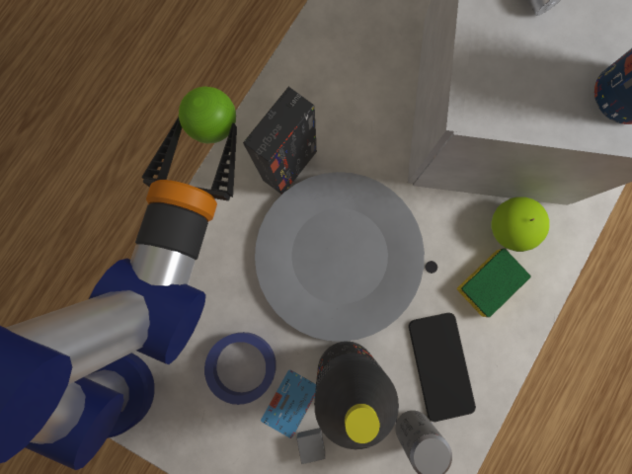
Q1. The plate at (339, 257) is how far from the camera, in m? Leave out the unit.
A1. 0.747

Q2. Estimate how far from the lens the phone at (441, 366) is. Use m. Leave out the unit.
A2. 0.720

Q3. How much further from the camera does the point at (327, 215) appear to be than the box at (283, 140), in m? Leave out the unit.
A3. 0.178

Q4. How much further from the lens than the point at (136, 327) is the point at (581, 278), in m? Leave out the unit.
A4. 1.045

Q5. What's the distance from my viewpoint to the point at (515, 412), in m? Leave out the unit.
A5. 1.511

